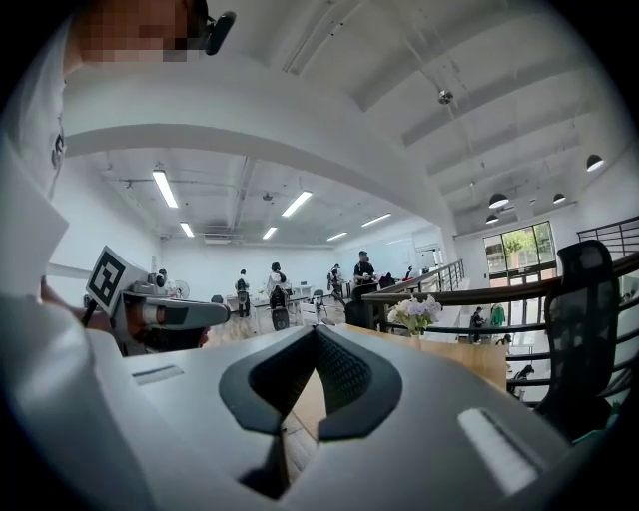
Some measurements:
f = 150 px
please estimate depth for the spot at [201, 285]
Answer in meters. Roughly 4.75 m.
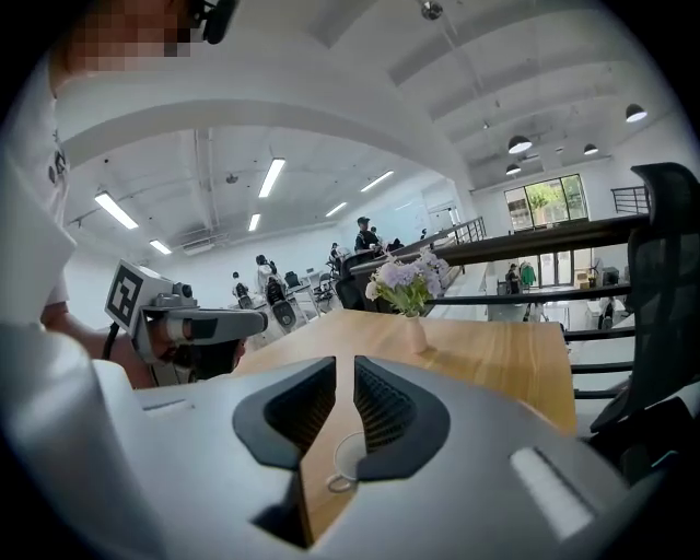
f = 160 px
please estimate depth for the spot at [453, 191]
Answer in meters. Roughly 3.98 m.
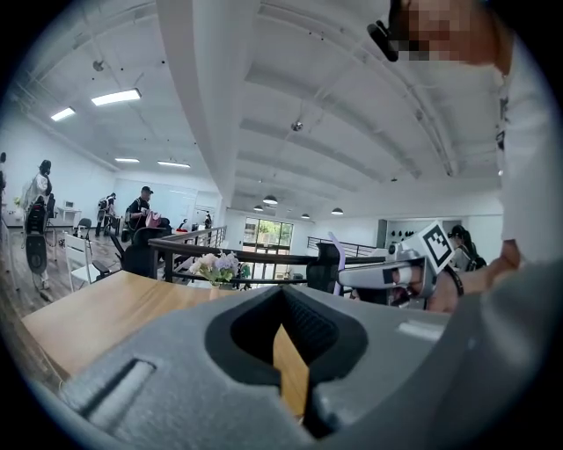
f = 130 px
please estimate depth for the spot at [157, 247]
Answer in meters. Roughly 0.79 m.
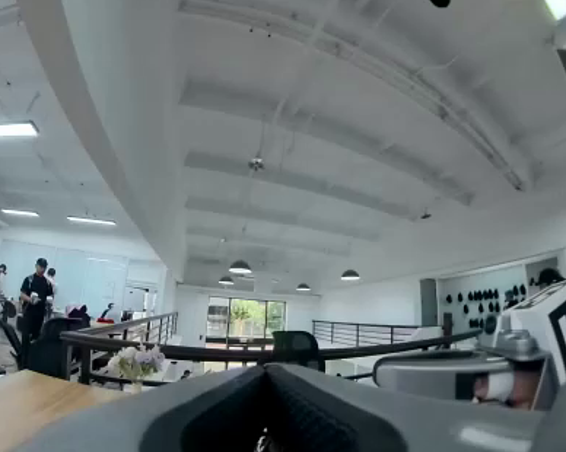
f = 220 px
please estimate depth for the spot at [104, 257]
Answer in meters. Roughly 4.52 m.
